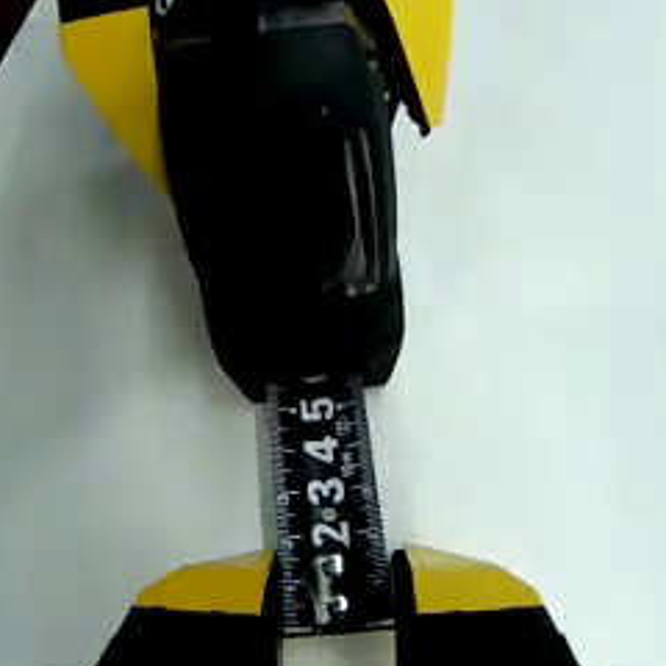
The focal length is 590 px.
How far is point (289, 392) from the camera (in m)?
0.14
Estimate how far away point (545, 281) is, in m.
0.16
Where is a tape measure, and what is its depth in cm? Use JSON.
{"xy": [334, 559], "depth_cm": 11.5}
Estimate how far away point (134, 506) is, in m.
0.14
